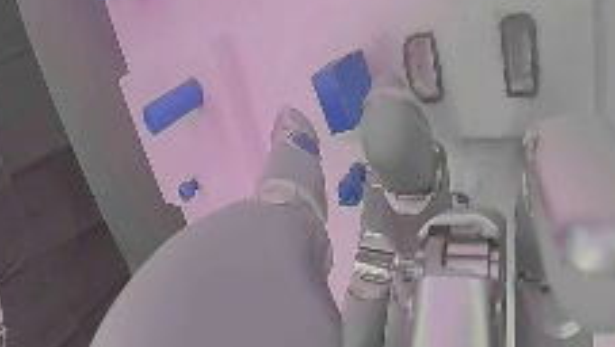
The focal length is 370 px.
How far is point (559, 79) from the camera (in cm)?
10.6
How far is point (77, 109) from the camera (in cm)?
47.1
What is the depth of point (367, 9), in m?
0.142
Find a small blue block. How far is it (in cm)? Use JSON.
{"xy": [345, 85], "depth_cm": 14.3}
